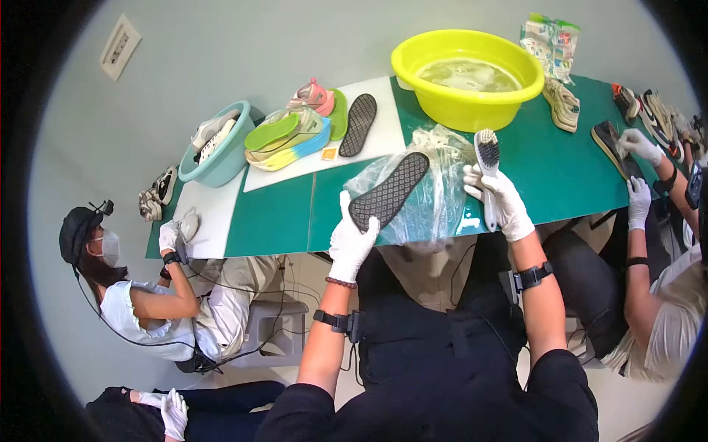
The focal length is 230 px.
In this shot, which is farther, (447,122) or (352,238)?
(447,122)

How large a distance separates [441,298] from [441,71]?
0.992 m

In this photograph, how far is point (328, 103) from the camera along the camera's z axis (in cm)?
62.1

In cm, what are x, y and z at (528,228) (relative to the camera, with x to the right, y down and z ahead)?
(29.3, 1.8, 34.9)

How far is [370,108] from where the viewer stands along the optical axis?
2.008 feet

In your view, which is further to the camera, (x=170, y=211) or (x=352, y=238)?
(x=170, y=211)

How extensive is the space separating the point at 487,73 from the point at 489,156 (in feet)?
1.154

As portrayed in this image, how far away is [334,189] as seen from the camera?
1.990ft

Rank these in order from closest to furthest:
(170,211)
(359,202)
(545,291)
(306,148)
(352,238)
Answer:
(545,291)
(352,238)
(359,202)
(306,148)
(170,211)

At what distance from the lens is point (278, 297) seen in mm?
957

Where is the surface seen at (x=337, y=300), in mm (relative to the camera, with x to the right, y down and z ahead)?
(-65, 155, 407)

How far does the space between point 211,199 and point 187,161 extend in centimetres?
18.6

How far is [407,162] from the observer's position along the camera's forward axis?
518mm

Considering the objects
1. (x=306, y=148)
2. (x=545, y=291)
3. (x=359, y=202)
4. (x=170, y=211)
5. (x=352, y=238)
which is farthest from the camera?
(x=170, y=211)

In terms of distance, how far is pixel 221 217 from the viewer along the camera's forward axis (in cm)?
63.7

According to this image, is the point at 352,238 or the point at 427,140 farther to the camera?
the point at 427,140

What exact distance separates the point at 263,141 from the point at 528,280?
0.719 metres

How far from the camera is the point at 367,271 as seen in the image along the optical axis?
843mm

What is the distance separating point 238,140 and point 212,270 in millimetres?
612

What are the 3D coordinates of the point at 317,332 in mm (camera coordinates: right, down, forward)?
(-102, 213, 375)

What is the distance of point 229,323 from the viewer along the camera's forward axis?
63.8cm

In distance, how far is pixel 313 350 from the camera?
0.359 m

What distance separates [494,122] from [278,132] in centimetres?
56.1
